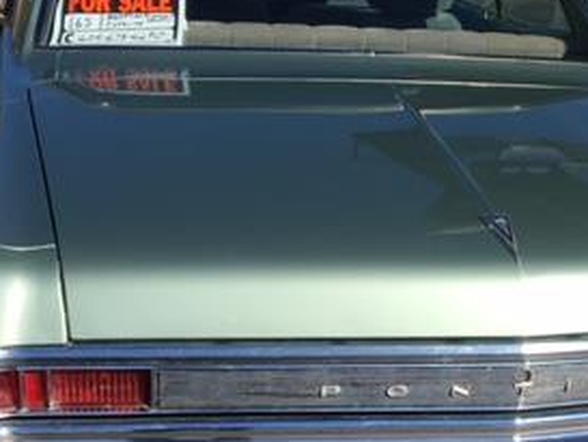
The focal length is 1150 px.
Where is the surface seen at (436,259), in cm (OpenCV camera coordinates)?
(25, 7, 204)

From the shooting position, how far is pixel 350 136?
2.56 m

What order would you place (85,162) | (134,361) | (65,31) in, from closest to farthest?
(134,361)
(85,162)
(65,31)

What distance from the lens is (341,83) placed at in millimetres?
2967

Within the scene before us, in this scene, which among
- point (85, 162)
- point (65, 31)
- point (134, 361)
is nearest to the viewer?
point (134, 361)

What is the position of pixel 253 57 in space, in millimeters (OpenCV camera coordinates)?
(-106, -435, 3125)

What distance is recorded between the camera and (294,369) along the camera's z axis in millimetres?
2018

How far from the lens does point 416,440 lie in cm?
206

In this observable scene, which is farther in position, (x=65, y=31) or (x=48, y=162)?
(x=65, y=31)

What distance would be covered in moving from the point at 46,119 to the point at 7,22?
41.0 inches

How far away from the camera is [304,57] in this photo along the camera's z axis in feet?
10.3

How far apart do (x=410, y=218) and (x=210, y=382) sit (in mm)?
485

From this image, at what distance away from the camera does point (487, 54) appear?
3.31 meters

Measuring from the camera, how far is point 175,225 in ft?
6.88

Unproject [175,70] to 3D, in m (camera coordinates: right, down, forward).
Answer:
(-0.30, -0.38, 3.00)

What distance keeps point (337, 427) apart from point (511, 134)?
916mm

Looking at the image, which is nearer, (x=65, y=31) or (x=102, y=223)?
(x=102, y=223)

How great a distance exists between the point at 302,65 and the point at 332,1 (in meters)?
0.48

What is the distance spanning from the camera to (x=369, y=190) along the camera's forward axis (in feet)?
7.42

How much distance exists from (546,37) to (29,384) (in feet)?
6.77

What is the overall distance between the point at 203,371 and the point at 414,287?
1.30 ft

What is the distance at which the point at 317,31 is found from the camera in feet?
10.7

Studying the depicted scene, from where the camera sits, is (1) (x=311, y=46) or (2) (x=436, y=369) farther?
(1) (x=311, y=46)
